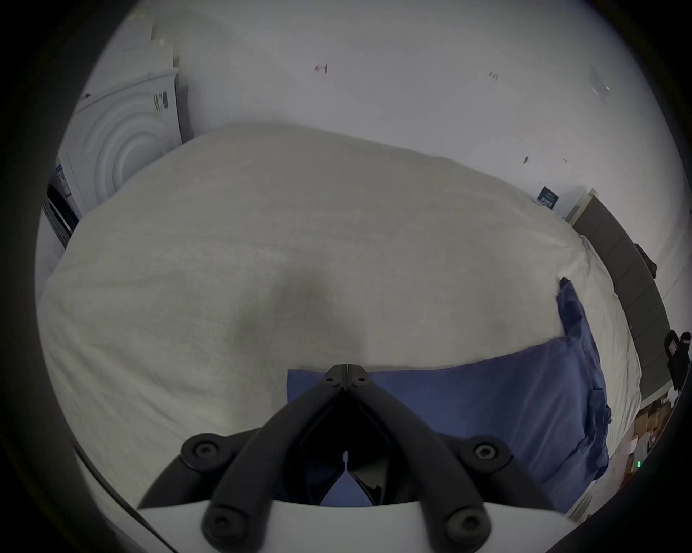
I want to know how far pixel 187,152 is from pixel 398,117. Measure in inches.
29.5 in or so.
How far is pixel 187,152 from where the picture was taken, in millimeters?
Depth: 404 mm.
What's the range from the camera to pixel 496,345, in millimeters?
202 mm or so.
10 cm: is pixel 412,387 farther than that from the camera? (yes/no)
Yes
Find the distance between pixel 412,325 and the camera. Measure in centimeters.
Estimated at 20.2 cm.
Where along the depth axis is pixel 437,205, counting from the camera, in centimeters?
Its depth is about 37.3 cm.
